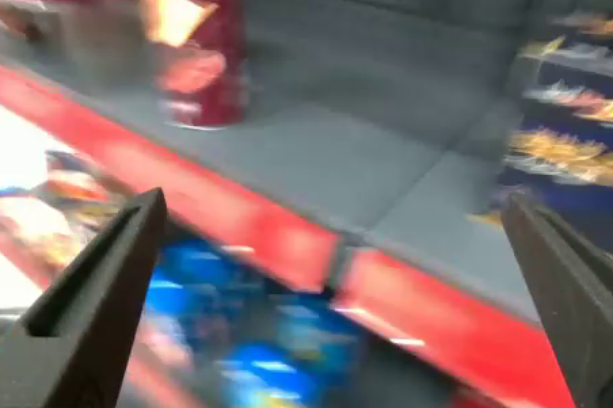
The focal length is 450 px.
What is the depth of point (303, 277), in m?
0.30
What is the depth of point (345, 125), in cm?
39.2
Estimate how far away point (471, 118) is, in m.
0.42
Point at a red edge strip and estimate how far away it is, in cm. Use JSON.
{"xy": [288, 246], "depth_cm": 30.4}
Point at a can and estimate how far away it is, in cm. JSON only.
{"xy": [194, 26], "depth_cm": 31.2}
